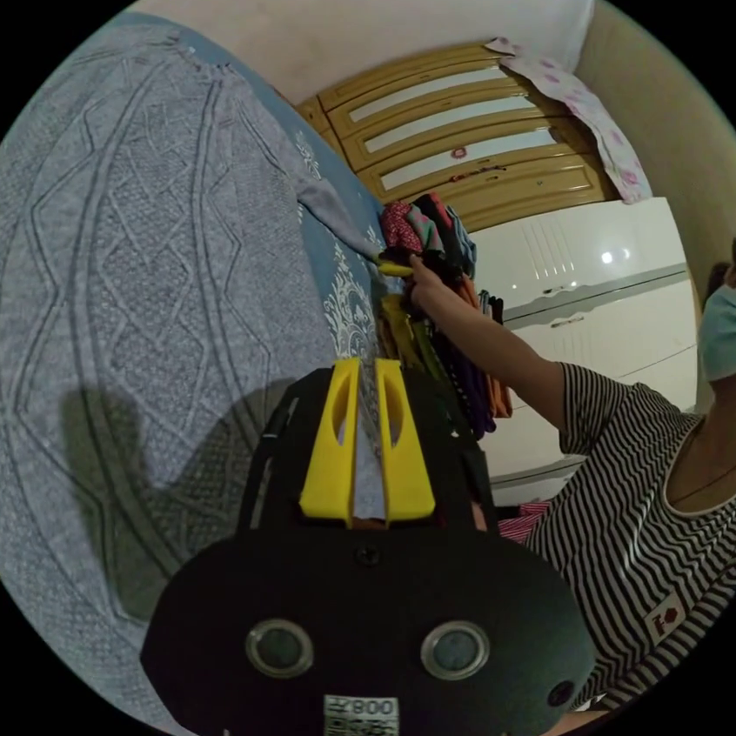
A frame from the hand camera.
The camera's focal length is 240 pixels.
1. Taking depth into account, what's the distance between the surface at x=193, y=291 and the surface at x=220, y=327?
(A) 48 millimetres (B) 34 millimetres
A
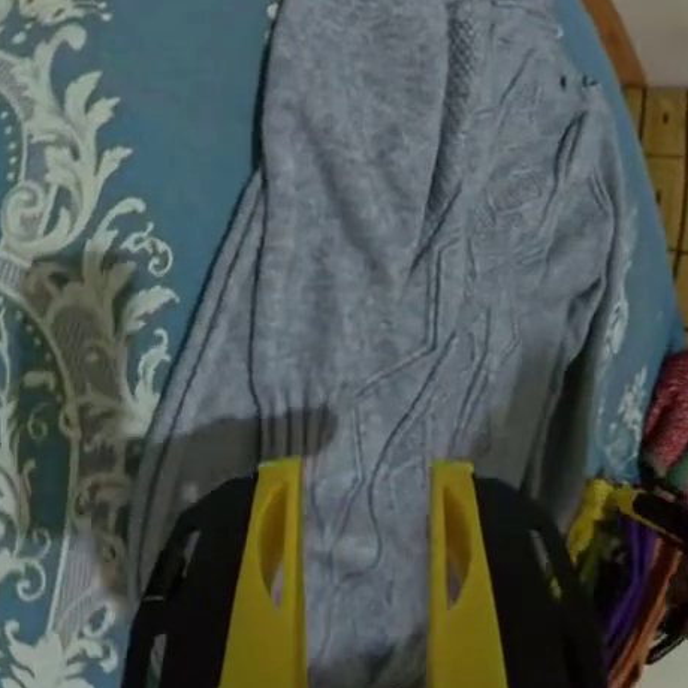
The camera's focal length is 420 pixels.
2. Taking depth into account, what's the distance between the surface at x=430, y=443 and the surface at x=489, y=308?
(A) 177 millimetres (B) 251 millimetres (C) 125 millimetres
A
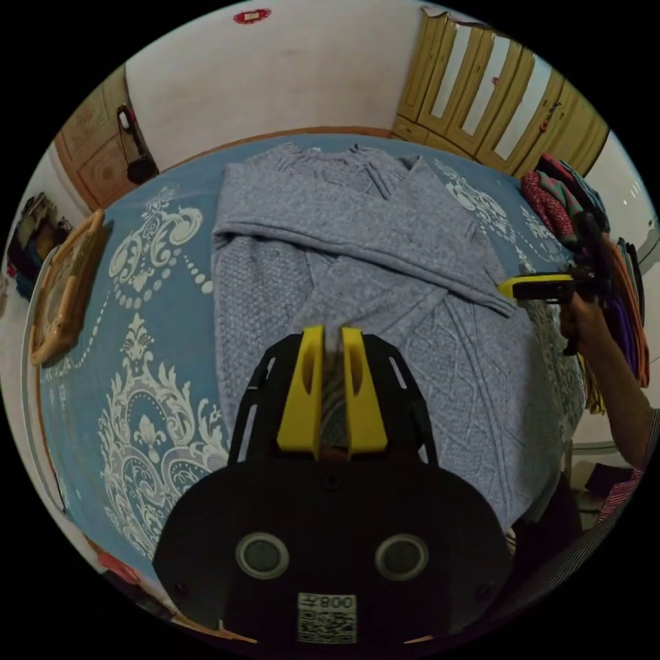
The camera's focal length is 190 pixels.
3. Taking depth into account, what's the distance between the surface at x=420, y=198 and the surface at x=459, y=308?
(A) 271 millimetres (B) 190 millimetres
A
